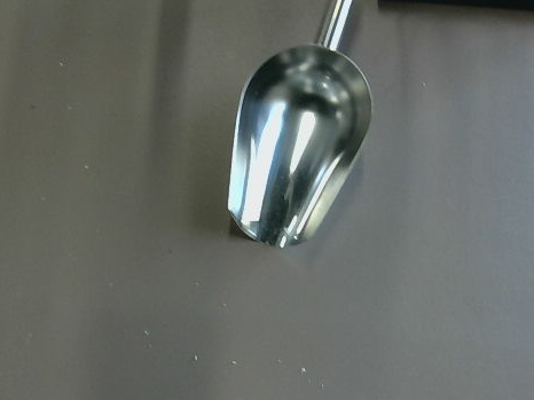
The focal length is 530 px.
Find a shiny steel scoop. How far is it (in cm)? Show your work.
Position in the image: (303, 124)
Edges: (252, 77), (367, 127)
Span in the image = sqrt((367 - 252)^2 + (127 - 77)^2) = 125 px
Real span ≈ 9.3 cm
Depth = focal length * real span / span in the image = 530 * 9.3 / 125 = 39.4 cm
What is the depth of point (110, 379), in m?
0.40
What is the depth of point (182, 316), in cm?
40.2
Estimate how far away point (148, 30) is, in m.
0.45
